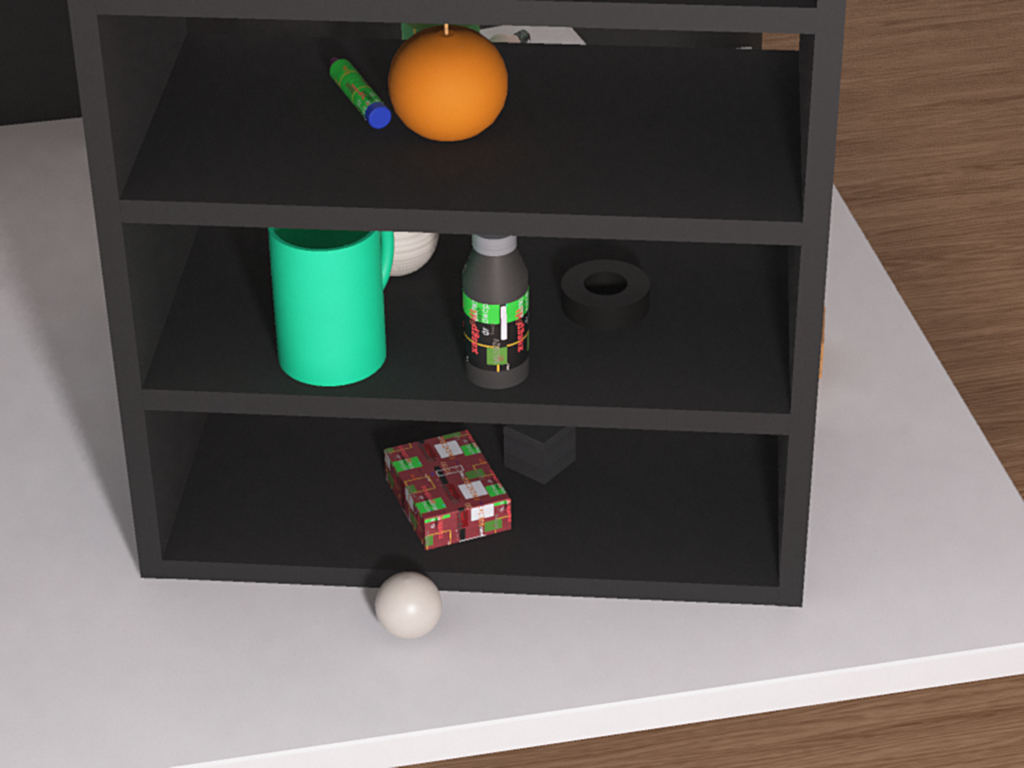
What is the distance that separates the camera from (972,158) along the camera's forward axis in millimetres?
3593

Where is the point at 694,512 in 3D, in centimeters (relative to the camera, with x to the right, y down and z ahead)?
(13.7, 9.6, 187.1)

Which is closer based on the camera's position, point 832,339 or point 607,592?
point 607,592

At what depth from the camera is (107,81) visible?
5.282 ft

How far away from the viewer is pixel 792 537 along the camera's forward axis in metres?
1.771

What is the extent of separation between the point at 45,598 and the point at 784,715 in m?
1.052

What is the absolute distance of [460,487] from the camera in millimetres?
1851

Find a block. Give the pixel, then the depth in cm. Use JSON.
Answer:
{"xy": [538, 450], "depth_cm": 188.5}

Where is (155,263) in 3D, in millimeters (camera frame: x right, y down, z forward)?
(-253, -86, 1772)

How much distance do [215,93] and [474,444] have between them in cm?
33.4

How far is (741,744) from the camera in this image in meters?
2.610

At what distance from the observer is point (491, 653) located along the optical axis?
1771 mm

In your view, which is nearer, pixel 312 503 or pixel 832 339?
pixel 312 503

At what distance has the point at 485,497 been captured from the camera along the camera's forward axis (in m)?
1.841

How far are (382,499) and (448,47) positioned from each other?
38.6cm

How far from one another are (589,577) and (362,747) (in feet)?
0.722

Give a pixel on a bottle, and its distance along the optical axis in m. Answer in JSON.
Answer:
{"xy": [496, 313], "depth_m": 1.702}

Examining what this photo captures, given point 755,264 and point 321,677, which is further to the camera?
point 755,264

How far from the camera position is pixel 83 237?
2234mm
